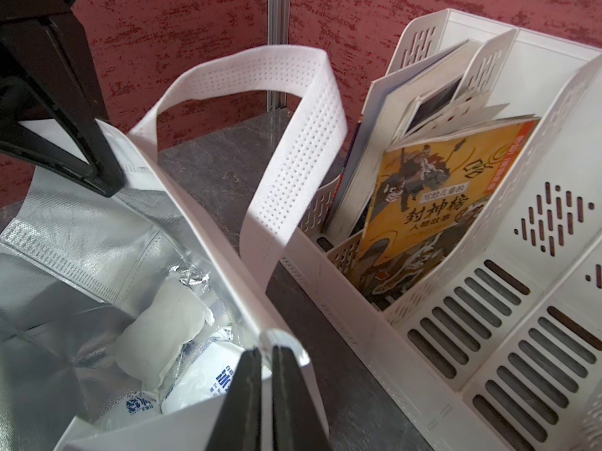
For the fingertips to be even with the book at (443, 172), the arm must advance 21.5 centimetres.
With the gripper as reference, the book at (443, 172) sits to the right.
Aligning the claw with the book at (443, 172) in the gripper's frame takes 16.3 centimetres right and 4.5 centimetres down.
